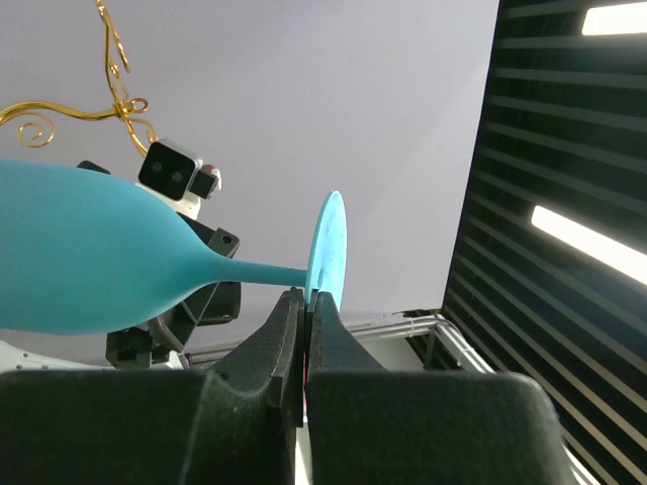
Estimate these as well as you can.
Distance of the spot at pixel (95, 235) from the lens? A rough figure will do.
122 mm.
Find the distance between the spot at pixel (537, 40) and the camera. A rough figure will do.
2210 mm.
Quick one: the spot at pixel (285, 345) nearer the lens than the spot at pixel (34, 67)? (Y/N)
Y.
Distance of the spot at pixel (434, 274) from the lens? A rough figure will do.
930 mm.
Give the 3D distance separating the spot at pixel (537, 40) and the spot at pixel (34, 67). A rough figure will do.
2464 mm.
